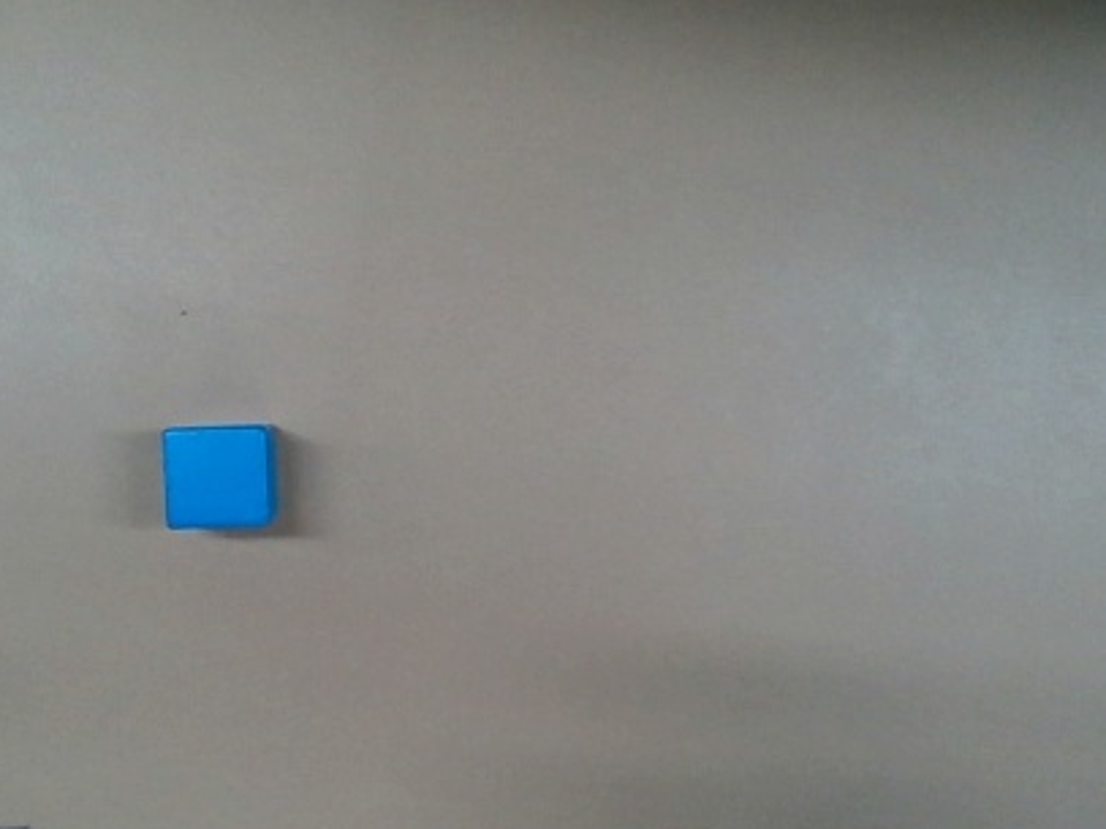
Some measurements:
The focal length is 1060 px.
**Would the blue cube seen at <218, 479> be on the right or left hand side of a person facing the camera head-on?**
right

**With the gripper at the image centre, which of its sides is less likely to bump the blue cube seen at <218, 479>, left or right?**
right

